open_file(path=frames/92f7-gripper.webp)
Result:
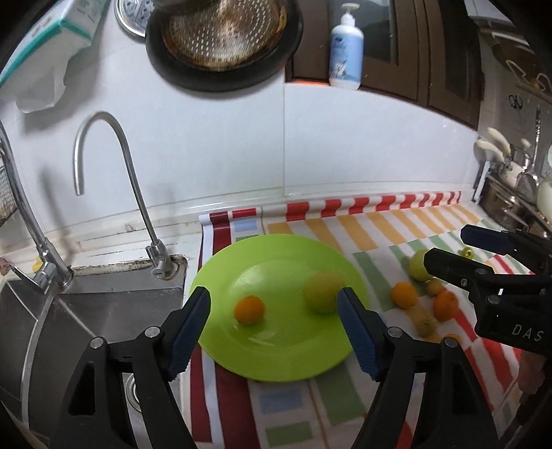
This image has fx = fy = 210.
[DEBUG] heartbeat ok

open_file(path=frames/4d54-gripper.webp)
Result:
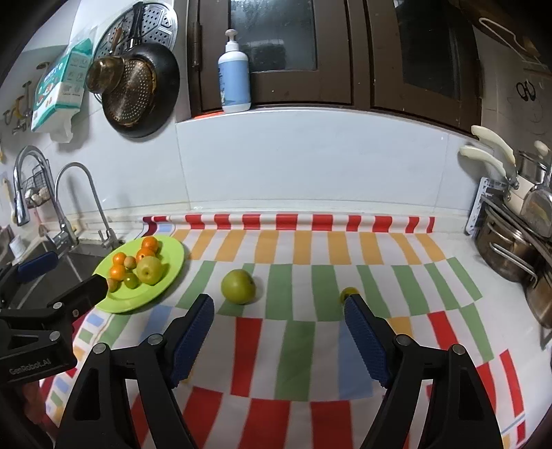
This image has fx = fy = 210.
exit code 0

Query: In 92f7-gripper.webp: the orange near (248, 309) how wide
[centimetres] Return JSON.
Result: {"answer_cm": 3.5}
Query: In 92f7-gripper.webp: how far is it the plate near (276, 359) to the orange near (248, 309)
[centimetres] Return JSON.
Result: {"answer_cm": 6.1}
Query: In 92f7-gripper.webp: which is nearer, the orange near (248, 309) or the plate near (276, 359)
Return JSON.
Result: {"answer": "plate"}
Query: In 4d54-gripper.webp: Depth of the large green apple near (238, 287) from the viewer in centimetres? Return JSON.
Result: {"answer_cm": 27.2}
